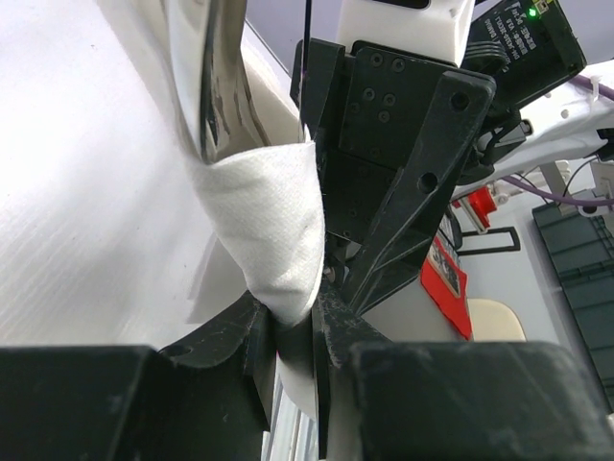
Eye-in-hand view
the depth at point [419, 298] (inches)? 27.5in.
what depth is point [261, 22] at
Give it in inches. 24.2in.
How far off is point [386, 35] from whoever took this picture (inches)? 6.6in.
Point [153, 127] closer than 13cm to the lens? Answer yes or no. No.
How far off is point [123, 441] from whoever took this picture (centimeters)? 3.2cm.
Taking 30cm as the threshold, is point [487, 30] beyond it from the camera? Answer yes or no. No.
